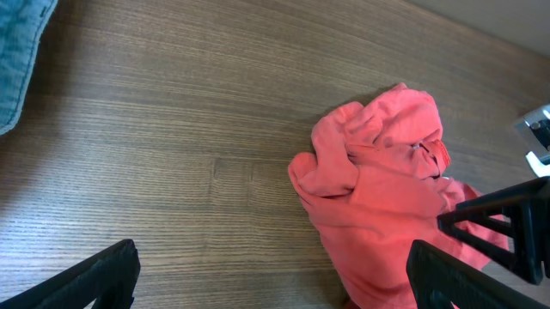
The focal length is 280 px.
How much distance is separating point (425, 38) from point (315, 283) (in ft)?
1.278

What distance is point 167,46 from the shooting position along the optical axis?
0.271 meters

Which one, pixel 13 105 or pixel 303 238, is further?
pixel 303 238

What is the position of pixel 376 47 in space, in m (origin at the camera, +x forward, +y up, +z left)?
(0.377, 0.147, -0.138)

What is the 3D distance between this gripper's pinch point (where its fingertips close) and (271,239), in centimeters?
17.6

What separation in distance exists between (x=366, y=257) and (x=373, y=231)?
2.2cm

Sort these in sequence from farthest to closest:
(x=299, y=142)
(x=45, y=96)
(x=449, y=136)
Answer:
(x=449, y=136), (x=299, y=142), (x=45, y=96)

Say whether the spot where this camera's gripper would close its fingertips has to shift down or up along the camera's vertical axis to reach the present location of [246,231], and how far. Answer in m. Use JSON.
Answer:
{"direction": "down", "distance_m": 0.037}

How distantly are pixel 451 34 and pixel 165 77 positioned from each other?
45.1cm

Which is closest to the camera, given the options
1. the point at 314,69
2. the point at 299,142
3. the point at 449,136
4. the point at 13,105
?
the point at 13,105

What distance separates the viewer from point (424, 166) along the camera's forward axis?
0.271 metres

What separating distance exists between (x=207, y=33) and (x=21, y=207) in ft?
0.722

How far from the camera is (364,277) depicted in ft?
0.767

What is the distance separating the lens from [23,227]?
20.0 centimetres

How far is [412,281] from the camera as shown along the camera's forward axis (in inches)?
3.64

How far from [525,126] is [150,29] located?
58.2 centimetres

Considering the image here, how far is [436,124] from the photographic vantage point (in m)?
0.326

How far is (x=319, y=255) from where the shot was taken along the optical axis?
279 mm

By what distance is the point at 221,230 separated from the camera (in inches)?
9.84

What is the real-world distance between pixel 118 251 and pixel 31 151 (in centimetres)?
19.3

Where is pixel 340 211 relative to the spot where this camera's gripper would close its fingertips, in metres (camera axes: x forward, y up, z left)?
(0.143, -0.014, -0.057)

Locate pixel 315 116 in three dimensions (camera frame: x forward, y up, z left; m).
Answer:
(0.315, 0.044, -0.046)

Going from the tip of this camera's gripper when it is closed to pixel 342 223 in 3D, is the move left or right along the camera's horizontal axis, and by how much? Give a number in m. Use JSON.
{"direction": "right", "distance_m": 0.058}

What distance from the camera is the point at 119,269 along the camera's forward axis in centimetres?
8.4

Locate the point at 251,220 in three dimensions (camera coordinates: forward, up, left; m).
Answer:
(0.262, -0.061, 0.022)

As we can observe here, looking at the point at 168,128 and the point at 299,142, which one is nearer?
the point at 168,128
